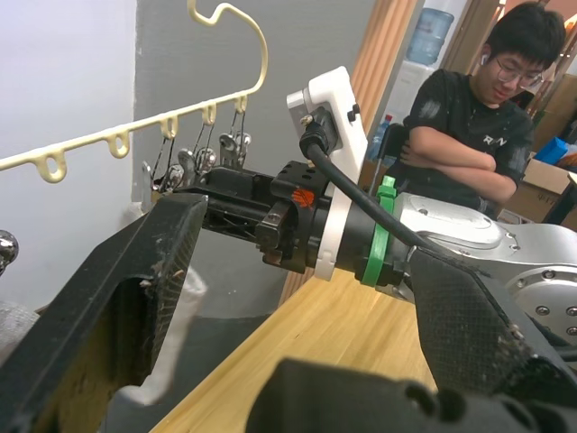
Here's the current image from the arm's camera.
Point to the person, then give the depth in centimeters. (473, 117), 105.5 centimetres
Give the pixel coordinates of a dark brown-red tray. I can't tell, because I don't see any dark brown-red tray.
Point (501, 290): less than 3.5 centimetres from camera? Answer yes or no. No.
